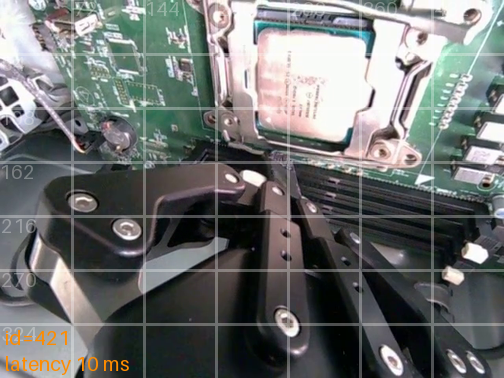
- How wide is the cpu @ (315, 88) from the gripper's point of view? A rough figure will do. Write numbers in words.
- Two inches.
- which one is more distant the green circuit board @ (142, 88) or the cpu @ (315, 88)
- The green circuit board.
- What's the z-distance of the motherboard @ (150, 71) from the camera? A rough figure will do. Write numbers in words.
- Six inches.
